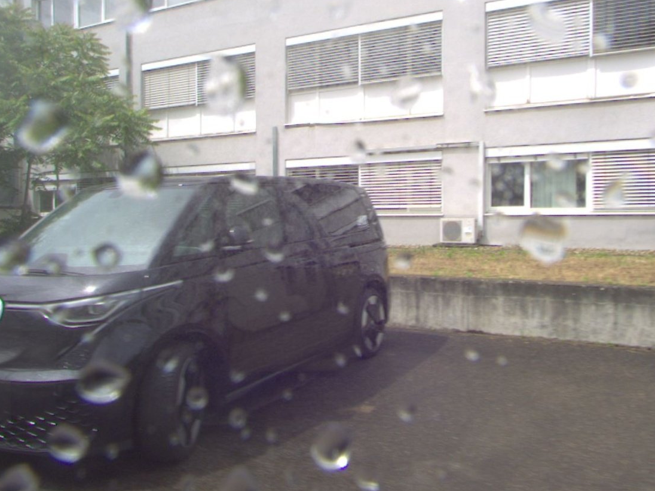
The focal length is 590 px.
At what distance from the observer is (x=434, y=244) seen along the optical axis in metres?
13.0

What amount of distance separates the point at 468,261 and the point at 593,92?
4.77 metres

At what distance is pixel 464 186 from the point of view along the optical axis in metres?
13.1

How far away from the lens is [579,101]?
11972 mm

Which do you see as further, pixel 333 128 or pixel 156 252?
pixel 333 128

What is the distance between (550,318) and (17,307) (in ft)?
19.1

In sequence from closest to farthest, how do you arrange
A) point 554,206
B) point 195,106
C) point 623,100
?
point 623,100 < point 554,206 < point 195,106

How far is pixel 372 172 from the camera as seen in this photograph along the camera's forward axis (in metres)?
14.3

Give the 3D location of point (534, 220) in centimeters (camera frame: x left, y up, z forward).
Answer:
(-439, 52, 1239)

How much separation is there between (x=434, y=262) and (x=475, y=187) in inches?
143

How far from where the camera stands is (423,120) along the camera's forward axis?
13.5m

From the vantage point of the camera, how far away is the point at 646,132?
1127 centimetres

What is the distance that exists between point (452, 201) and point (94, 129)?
840cm

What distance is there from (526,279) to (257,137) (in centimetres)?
991

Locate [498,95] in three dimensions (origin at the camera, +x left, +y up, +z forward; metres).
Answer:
(-3.77, 3.17, 12.78)

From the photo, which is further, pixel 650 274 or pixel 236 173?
pixel 236 173

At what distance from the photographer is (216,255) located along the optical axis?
421 centimetres

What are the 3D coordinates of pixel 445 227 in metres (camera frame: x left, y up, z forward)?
(-2.61, 0.38, 12.98)

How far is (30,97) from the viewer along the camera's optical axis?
14126 mm

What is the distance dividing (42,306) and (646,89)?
11648 millimetres

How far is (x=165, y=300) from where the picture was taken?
143 inches

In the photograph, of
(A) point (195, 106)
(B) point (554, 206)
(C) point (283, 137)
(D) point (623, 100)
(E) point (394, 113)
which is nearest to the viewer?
(D) point (623, 100)

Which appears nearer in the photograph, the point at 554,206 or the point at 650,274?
the point at 650,274
